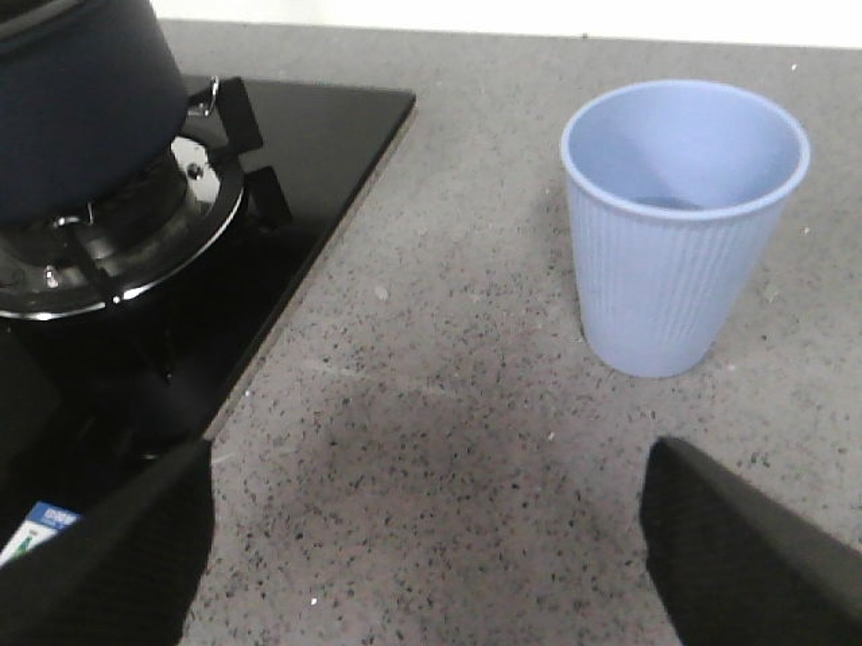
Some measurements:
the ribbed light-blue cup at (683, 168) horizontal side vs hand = right
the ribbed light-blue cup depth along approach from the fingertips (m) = 0.180
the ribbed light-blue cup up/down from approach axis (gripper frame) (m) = up 0.028
